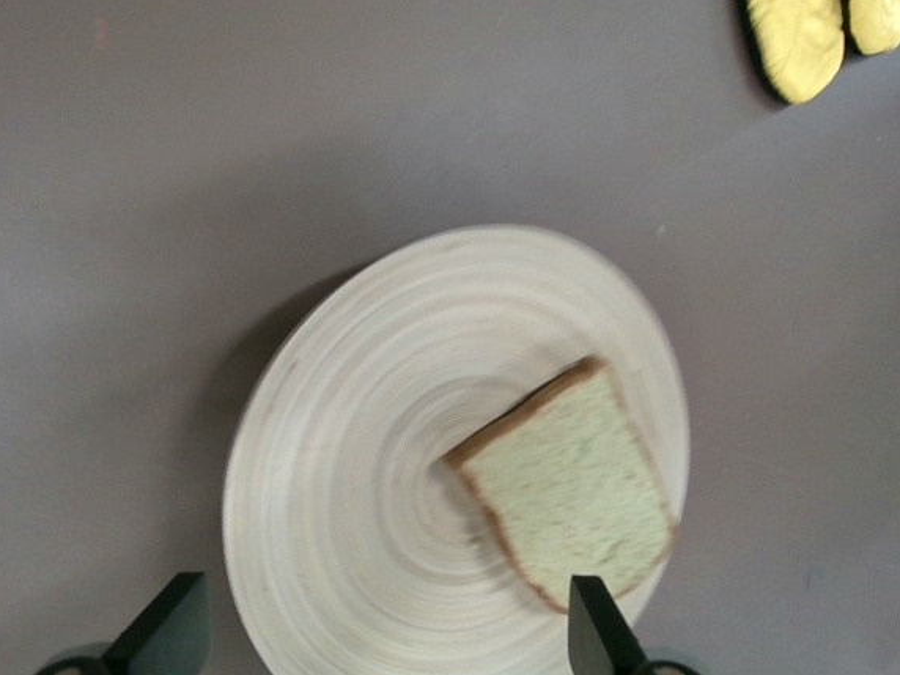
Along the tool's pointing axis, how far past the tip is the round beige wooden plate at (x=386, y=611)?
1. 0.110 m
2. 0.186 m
2
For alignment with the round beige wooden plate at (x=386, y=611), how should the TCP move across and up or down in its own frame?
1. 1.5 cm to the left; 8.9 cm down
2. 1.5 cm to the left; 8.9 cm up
1
